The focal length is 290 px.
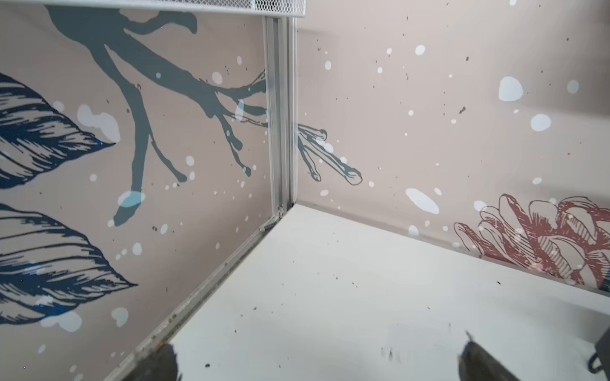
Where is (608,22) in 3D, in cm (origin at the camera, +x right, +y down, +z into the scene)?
(35.8, -18.5, 32.4)

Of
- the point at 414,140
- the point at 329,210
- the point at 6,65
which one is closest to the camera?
the point at 6,65

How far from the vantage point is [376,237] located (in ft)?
1.624

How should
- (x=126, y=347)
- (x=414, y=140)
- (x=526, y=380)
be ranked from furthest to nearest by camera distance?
(x=414, y=140) → (x=126, y=347) → (x=526, y=380)

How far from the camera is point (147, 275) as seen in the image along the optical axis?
0.374 metres

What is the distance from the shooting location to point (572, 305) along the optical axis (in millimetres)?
379

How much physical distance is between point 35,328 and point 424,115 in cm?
52.9

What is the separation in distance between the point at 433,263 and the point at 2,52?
52.0 centimetres

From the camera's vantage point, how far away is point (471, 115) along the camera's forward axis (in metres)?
0.427

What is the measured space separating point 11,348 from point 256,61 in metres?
0.426

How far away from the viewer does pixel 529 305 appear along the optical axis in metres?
0.379

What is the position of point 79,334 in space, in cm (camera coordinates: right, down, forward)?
(-23.7, 14.3, 31.2)

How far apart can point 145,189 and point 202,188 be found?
3.54 inches

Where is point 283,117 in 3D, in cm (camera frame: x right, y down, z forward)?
(-3.8, -12.6, 53.7)

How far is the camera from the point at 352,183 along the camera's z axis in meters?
0.556

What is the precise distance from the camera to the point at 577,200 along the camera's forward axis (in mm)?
405

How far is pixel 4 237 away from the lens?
0.242 meters

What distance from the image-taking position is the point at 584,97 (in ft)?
1.182

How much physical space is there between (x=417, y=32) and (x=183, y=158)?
1.212 feet

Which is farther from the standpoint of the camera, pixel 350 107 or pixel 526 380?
pixel 350 107

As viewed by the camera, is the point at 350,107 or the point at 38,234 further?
the point at 350,107

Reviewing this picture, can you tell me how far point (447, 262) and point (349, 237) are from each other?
159 millimetres

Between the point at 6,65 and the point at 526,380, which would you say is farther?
the point at 526,380
